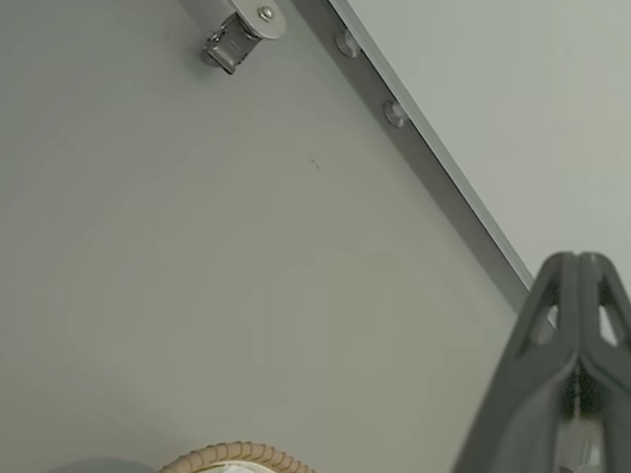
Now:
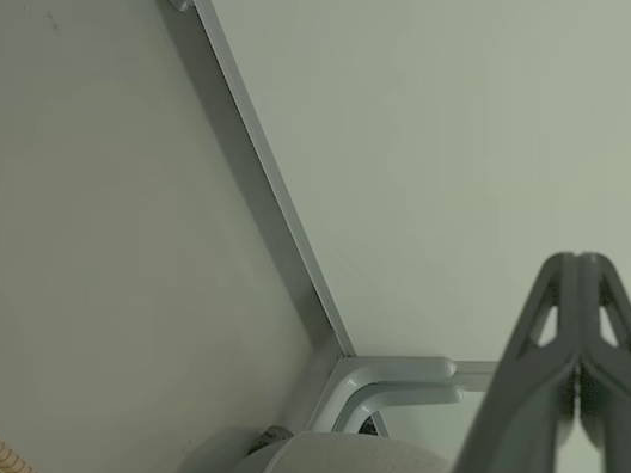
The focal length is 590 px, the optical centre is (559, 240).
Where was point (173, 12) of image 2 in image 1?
[394, 129]
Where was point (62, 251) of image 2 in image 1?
[361, 342]
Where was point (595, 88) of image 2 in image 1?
out of view
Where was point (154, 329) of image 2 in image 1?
[440, 394]
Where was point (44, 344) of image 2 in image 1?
[365, 421]
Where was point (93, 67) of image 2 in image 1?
[349, 190]
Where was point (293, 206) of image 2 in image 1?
[523, 263]
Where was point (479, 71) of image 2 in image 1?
out of view
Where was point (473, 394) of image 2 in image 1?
out of view
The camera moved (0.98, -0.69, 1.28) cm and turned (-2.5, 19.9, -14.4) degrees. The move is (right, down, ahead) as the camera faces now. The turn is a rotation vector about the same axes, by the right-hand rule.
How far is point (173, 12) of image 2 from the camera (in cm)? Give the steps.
Same point in image 1: (394, 129)
Lens distortion: too large to triangulate
Depth: about 61.5 cm
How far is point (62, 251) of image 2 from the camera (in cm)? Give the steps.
Same point in image 1: (361, 342)
Lens distortion: too large to triangulate
Depth: about 49.1 cm
